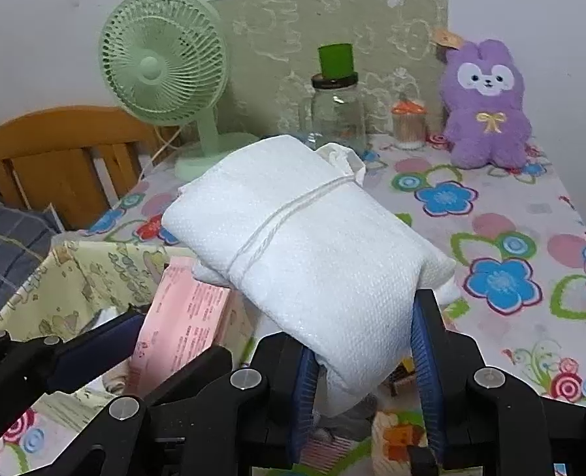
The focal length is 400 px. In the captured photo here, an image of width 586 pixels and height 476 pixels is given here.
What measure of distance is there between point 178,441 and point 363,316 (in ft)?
0.181

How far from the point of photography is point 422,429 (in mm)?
239

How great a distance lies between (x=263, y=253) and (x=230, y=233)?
1.2 cm

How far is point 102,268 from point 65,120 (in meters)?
0.714

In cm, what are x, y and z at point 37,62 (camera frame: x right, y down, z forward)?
(-70.1, -42.8, 83.5)

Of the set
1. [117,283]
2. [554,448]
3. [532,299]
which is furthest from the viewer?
[117,283]

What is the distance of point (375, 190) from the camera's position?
1.799 ft

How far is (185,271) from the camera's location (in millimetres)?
185

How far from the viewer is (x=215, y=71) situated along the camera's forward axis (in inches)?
21.04

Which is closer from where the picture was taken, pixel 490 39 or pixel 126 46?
pixel 126 46

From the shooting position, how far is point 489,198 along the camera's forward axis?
1.584 ft

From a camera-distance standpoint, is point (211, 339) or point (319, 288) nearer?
point (319, 288)

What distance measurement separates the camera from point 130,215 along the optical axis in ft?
2.005

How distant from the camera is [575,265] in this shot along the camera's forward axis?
35.0 centimetres

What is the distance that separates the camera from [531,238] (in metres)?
0.402

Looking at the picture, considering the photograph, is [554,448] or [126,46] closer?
[554,448]

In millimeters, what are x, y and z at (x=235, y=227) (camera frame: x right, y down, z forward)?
(-16, -3, 113)

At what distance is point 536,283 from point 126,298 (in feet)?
1.347

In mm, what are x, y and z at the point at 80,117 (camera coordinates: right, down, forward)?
(-531, -273, 853)

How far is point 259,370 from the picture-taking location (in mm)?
90

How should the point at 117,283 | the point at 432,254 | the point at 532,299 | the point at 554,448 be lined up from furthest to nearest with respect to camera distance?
the point at 117,283 → the point at 532,299 → the point at 432,254 → the point at 554,448

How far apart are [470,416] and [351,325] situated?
3.8cm

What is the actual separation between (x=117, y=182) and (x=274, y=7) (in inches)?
22.64
